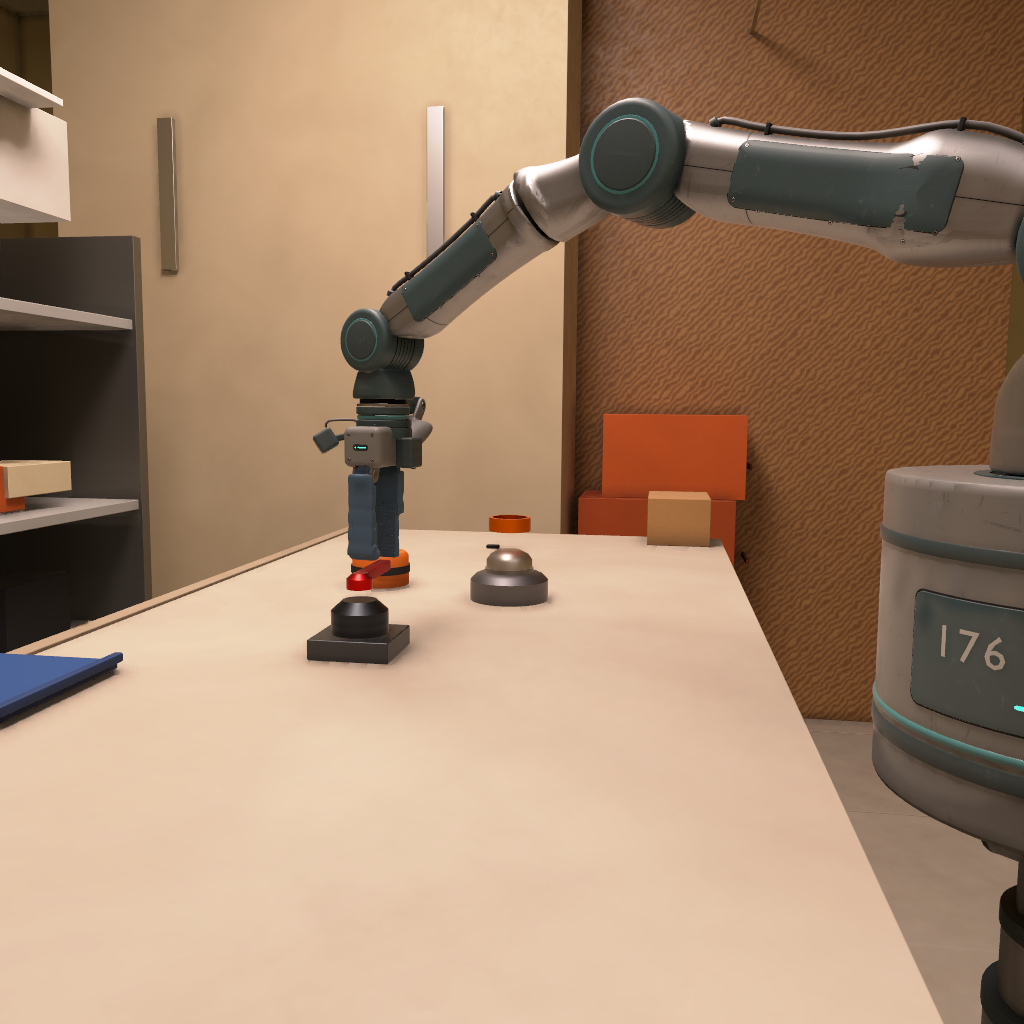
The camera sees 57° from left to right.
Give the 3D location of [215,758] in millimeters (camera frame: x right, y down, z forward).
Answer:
(-238, 198, 753)

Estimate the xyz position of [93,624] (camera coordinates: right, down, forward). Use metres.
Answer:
(-0.532, 0.143, 1.190)

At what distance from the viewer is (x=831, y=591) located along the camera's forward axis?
311.5 centimetres

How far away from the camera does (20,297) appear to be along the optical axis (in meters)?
2.374

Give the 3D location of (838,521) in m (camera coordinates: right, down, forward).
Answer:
(1.076, 0.031, 3.087)

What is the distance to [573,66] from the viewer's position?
2.820 meters

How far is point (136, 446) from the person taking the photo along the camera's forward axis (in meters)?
2.368

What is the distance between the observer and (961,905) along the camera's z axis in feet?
6.482

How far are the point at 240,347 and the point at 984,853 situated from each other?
2450 mm

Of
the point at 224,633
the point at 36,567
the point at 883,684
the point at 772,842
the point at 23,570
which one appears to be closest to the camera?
the point at 772,842

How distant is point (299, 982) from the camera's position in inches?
18.14

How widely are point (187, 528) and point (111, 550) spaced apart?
57.5 centimetres

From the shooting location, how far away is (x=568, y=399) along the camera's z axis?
115.46 inches

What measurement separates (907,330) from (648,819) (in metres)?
2.736

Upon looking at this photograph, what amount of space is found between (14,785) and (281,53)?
2.618m

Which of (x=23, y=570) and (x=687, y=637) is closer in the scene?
(x=687, y=637)

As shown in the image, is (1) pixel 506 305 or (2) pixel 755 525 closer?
(1) pixel 506 305

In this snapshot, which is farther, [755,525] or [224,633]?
[755,525]

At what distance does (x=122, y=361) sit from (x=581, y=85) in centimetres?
173.4

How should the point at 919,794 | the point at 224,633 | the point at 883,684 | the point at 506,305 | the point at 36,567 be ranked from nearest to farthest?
the point at 919,794
the point at 883,684
the point at 224,633
the point at 36,567
the point at 506,305

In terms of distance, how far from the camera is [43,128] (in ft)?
6.707

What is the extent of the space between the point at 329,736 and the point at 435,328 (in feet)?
1.591

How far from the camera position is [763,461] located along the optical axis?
3104mm
